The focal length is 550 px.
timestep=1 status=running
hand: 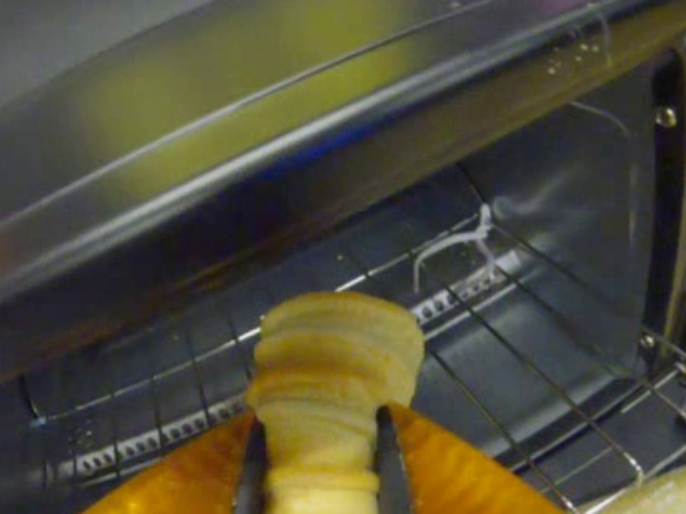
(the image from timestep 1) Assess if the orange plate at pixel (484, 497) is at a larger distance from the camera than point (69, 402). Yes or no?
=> No
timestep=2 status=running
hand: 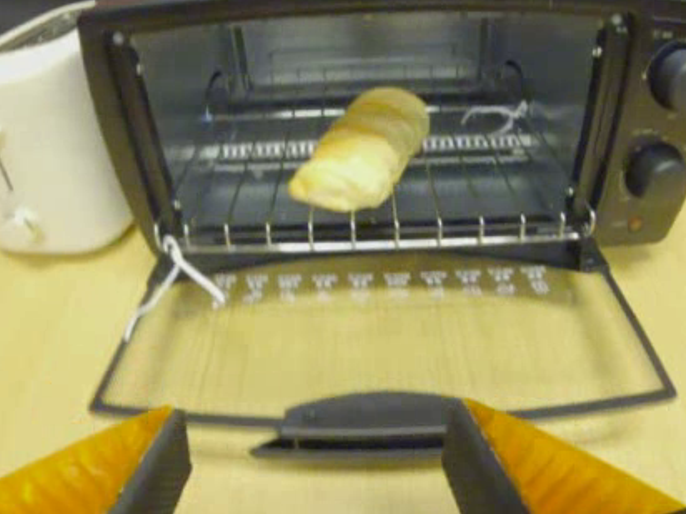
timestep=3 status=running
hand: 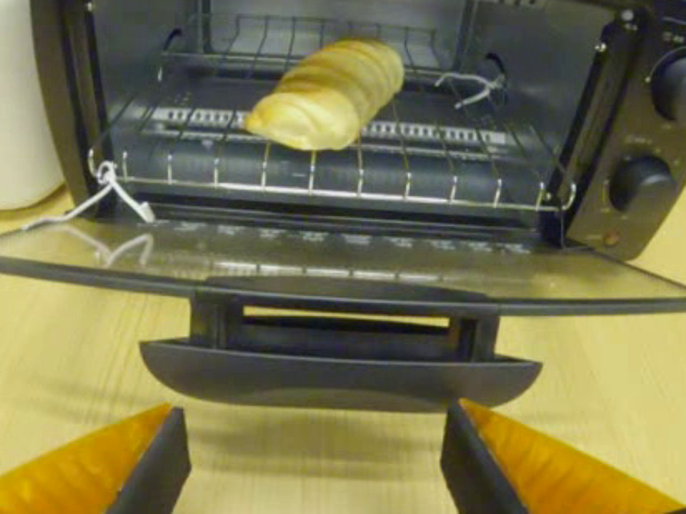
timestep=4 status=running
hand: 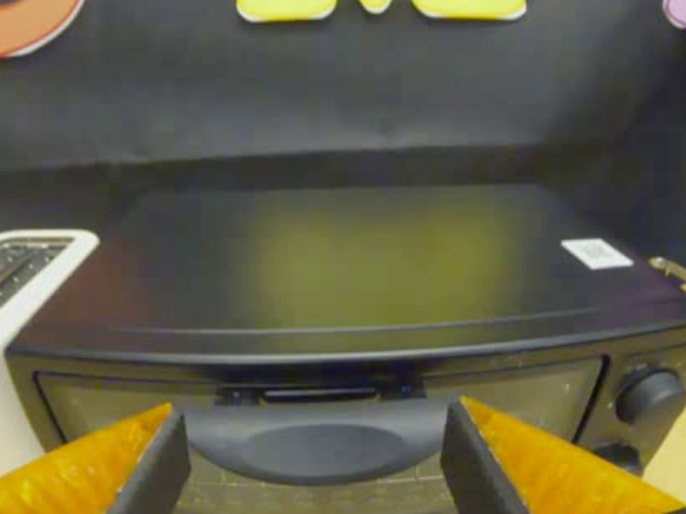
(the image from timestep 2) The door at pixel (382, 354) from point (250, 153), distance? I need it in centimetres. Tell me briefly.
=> It comes to 18.1 centimetres.
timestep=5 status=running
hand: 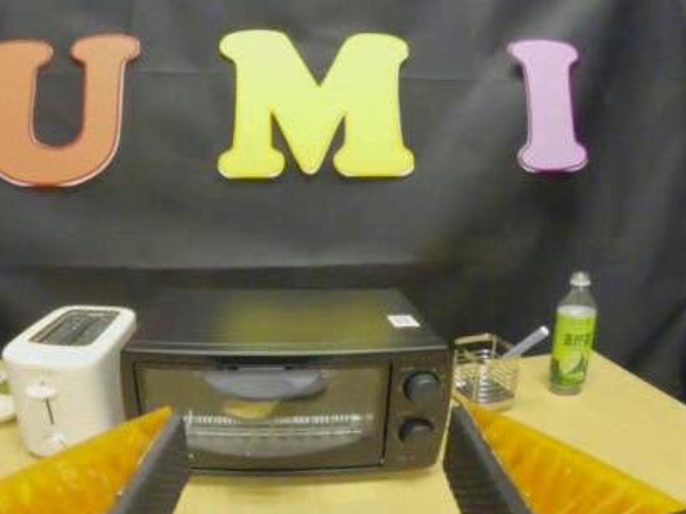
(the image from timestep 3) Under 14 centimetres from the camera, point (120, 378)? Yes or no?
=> No
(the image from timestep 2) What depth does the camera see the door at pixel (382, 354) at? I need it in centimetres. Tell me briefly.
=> Close to 26.8 centimetres.
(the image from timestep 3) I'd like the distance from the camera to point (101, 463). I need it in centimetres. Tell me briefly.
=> Looks like 11.0 centimetres.
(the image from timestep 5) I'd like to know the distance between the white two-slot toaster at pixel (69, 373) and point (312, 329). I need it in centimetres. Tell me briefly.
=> Straight line: 25.7 centimetres.
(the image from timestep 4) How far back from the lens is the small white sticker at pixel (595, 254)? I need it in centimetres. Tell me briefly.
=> Roughly 26.8 centimetres from the viewpoint.
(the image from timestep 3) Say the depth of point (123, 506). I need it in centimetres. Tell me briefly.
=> That's 9.5 centimetres.
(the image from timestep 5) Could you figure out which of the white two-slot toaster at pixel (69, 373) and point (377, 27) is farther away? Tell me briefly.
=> Point (377, 27) is further.
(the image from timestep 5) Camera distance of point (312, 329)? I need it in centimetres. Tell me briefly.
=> 54.8 centimetres.
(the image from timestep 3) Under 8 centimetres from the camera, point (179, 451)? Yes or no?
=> No
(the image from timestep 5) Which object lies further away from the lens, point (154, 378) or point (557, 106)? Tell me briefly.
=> It's point (557, 106).
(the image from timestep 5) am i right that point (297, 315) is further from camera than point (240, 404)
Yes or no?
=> Yes
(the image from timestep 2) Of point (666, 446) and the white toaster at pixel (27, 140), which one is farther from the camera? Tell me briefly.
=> The white toaster at pixel (27, 140).
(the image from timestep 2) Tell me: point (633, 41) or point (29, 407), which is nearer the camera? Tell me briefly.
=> Going with point (633, 41).
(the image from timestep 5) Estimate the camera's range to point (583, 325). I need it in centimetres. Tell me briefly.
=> It's 69.9 centimetres away.
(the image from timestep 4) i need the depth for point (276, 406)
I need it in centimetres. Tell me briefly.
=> It's 18.7 centimetres away.
